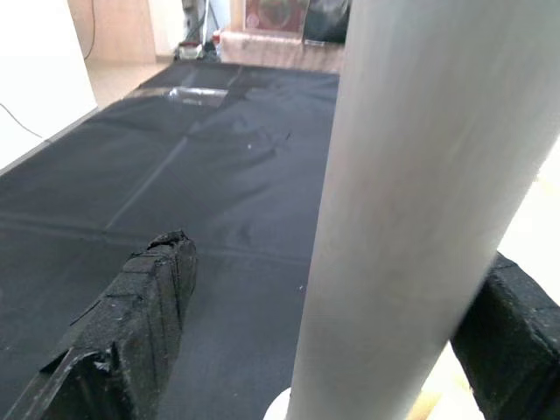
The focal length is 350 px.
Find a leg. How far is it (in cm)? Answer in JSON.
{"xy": [411, 175], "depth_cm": 5.6}
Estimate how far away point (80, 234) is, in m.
0.365
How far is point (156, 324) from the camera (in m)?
0.073
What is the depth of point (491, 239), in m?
0.062
